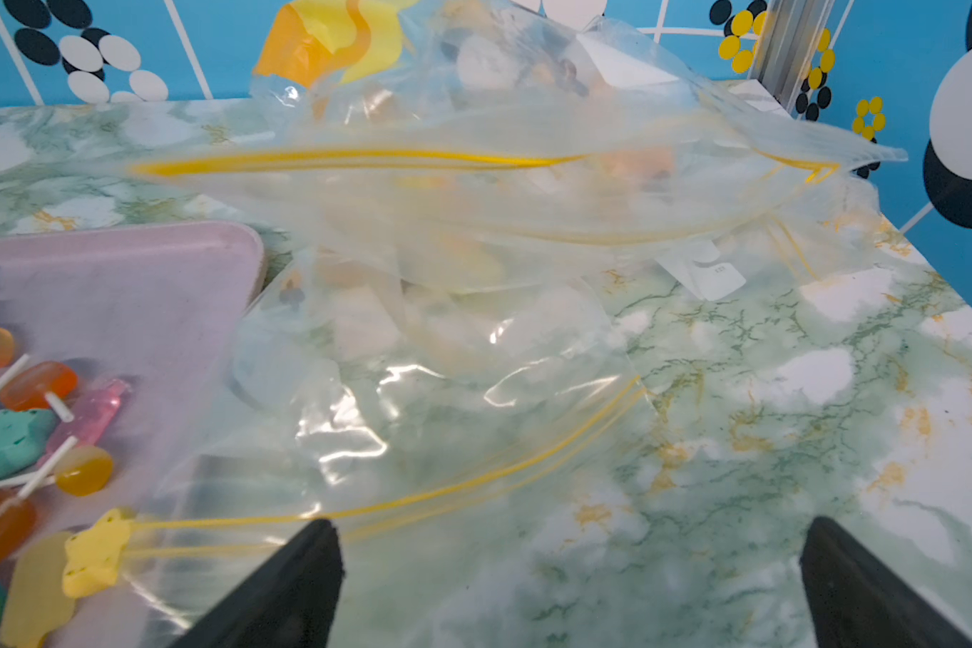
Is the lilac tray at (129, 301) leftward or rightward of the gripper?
left
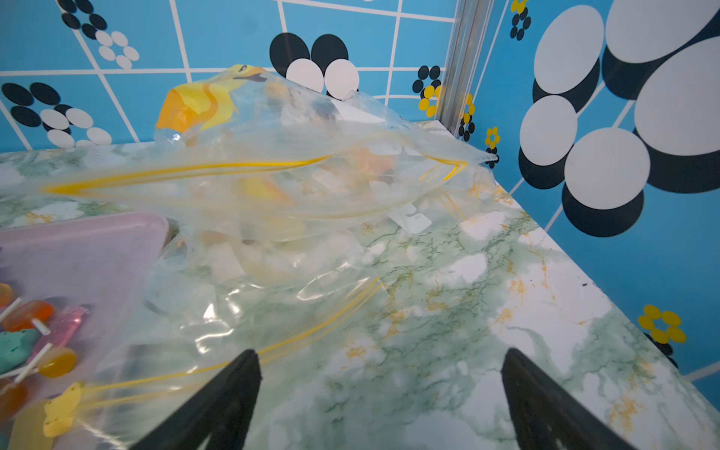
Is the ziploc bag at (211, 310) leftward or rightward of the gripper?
left
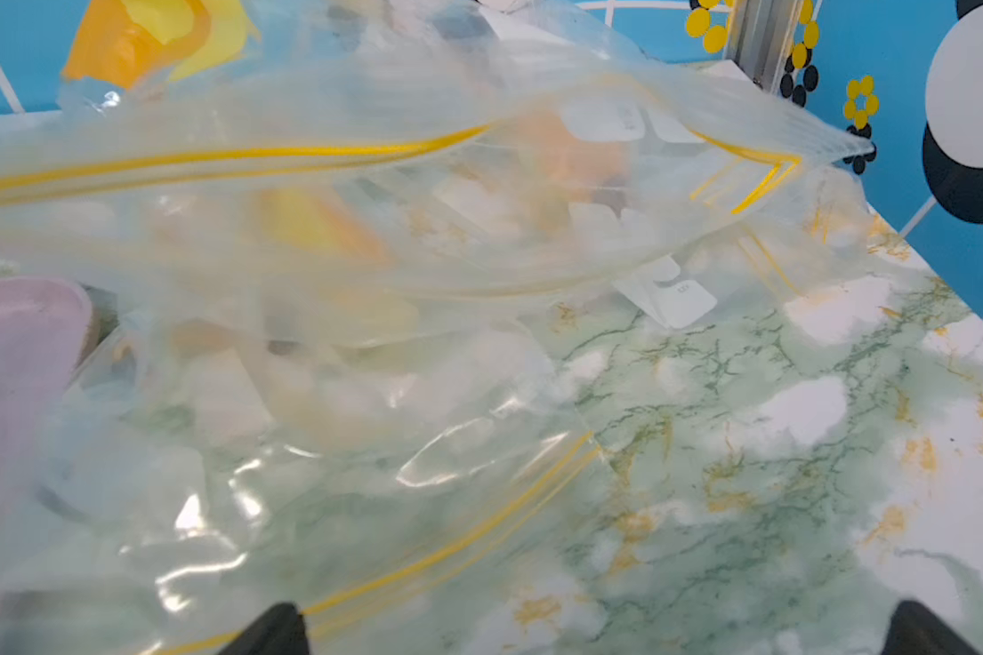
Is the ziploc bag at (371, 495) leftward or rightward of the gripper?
left
